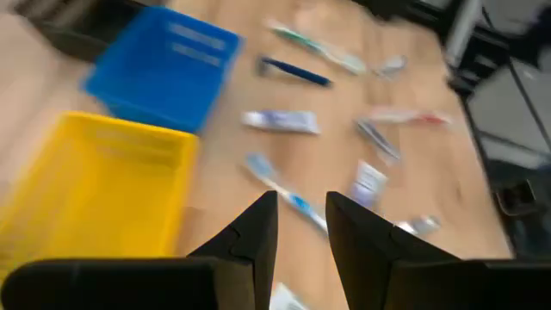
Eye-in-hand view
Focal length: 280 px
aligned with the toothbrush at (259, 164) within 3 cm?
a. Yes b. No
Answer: b. No
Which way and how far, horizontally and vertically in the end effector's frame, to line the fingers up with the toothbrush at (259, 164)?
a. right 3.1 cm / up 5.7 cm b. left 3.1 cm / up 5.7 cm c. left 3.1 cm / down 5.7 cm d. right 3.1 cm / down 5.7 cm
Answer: c. left 3.1 cm / down 5.7 cm
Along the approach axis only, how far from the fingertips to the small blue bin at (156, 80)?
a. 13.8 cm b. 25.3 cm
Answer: b. 25.3 cm
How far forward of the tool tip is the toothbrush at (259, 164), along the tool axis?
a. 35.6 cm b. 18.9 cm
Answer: b. 18.9 cm
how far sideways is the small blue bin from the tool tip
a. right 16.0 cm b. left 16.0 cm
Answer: b. left 16.0 cm
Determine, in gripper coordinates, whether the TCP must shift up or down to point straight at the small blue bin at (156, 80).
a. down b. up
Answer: b. up
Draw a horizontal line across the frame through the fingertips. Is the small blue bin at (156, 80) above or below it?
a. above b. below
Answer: a. above
